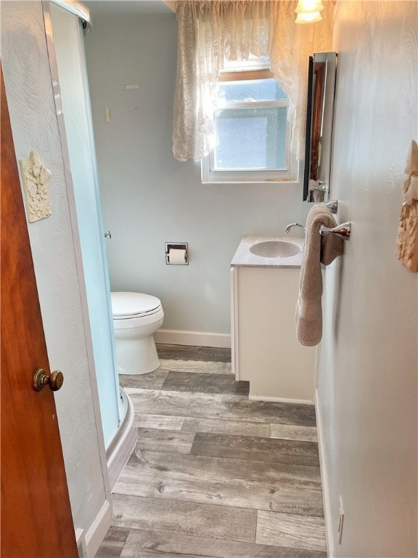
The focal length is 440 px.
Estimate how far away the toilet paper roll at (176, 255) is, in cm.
307.0
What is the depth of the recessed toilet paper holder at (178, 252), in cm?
307.8
